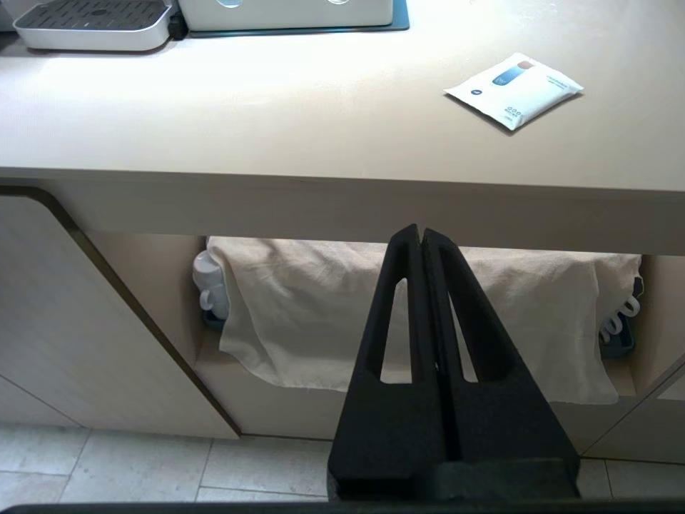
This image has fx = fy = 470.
The spot at pixel (30, 63) is how far from the camera (meters)? Return JSON. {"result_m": 0.626}
Let me know the depth of the spot at pixel (521, 167). Measure in meters. Return JSON. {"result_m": 0.434}
Who's farther from the camera here, the spot at pixel (287, 421) or the spot at pixel (387, 140)? Return JSON. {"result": "spot at pixel (287, 421)"}
If I'm looking through this camera, how far away is the spot at pixel (663, 214) (meters)? Return JSON. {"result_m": 0.426}
The spot at pixel (682, 213) — depth (meters)? Return JSON. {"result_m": 0.420}
how far between the spot at pixel (454, 180) and the spot at pixel (287, 421)
Measure in meters. Return JSON. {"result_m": 0.785}
If I'm looking through this camera, how far away is the spot at pixel (454, 180) (meters)? Return JSON. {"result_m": 0.429}
Length of the straight line joining the spot at pixel (663, 214) and the spot at pixel (521, 167) (meters)? Return JSON. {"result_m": 0.145}
